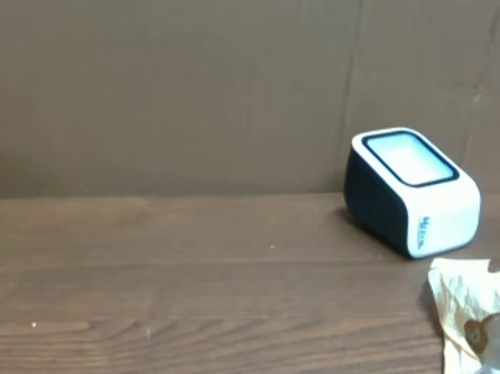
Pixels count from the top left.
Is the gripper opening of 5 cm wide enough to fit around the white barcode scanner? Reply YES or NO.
NO.

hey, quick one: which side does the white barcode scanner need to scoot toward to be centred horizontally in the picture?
Left.

